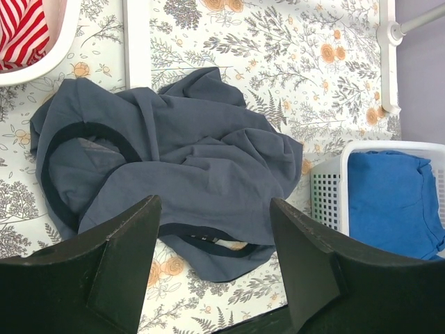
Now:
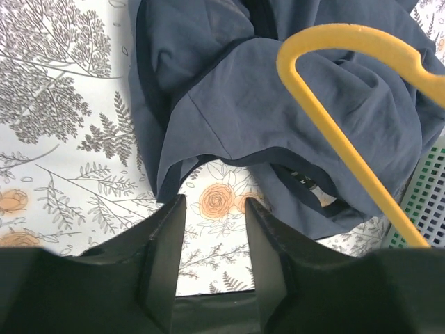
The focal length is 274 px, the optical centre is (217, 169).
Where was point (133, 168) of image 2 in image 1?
hidden
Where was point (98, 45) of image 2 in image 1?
[26, 199]
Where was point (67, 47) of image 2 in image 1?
[5, 208]
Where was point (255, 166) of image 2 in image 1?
[164, 239]
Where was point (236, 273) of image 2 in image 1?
[184, 324]
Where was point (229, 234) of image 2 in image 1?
[166, 295]
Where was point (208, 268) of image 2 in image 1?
[157, 328]
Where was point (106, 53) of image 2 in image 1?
[32, 202]
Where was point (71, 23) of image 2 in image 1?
[5, 193]
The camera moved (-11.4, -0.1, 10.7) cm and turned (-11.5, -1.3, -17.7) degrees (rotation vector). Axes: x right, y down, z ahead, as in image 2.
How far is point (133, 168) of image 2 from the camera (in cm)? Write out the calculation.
Match in image 1: hidden, so can't triangulate
Depth ≈ 23.7 cm
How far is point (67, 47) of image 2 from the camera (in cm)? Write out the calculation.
Match in image 1: (5, 208)
Lens distortion: small
With the camera's turn undone = (5, 208) rotated by (11.5, 1.3, 17.7) degrees = (18, 88)
Disparity in x = 18 − 67 = -49 px
Pixels from centre = 18 − 217 = -199 px
Depth = (focal length × move right − pixels from centre × move ahead) / disparity = (274 × (-11.4) − (-199) × 10.7) / (-49) = (-3123.6 − (-2129.3)) / (-49) = -994.3 / (-49) = 20.3 cm
